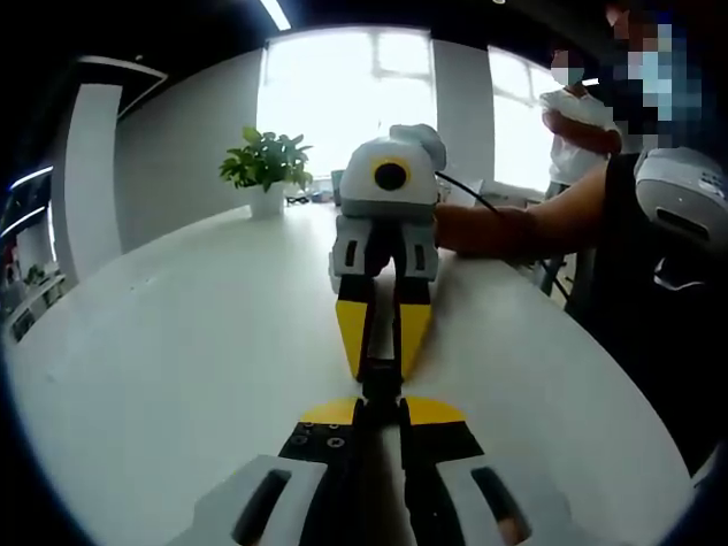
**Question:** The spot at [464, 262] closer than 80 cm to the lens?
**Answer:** yes

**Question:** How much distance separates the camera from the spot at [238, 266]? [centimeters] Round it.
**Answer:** 35 cm

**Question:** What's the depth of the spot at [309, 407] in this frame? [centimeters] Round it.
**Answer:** 12 cm

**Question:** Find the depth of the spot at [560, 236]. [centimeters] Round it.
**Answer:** 29 cm

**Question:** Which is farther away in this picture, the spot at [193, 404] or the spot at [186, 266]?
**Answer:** the spot at [186, 266]

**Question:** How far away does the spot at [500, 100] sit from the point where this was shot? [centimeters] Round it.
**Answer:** 181 cm

